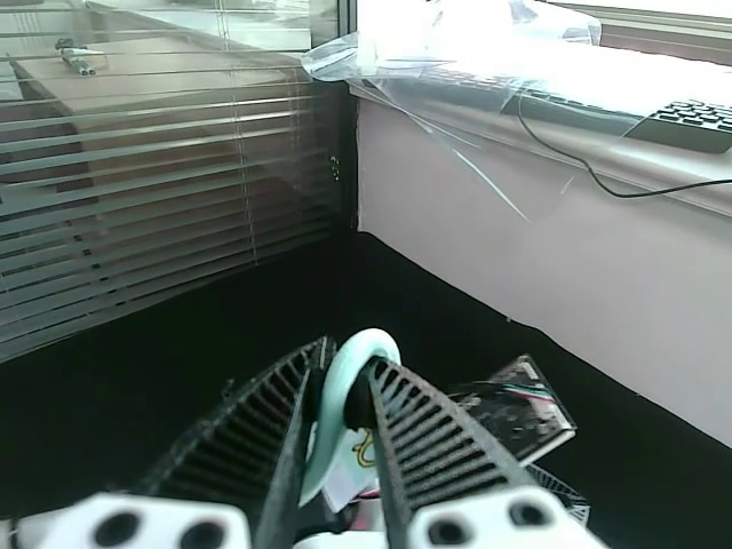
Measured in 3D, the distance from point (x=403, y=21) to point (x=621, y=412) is 56 centimeters.
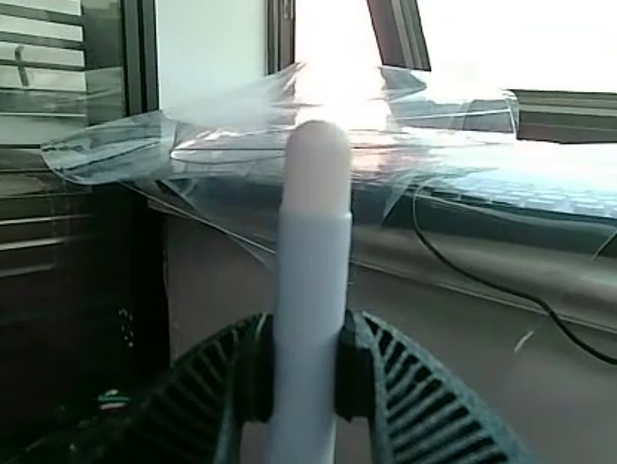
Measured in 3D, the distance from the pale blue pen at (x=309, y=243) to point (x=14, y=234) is 52 centimeters.
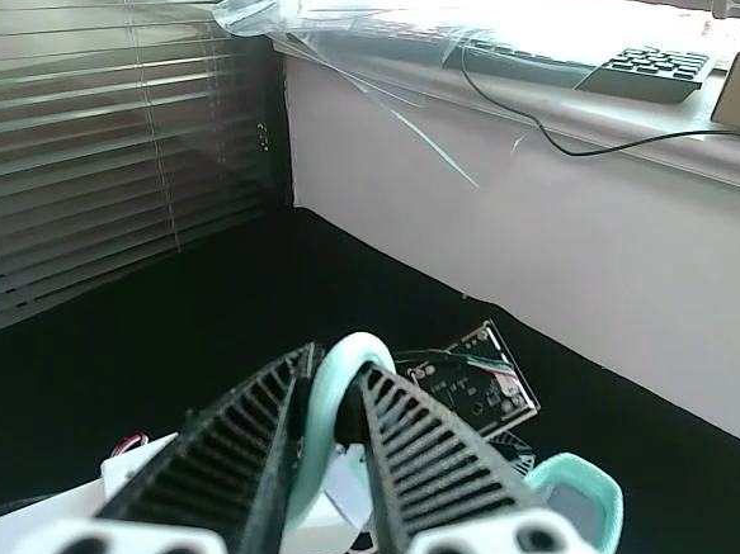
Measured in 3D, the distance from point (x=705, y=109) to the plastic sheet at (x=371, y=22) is 33 centimeters.
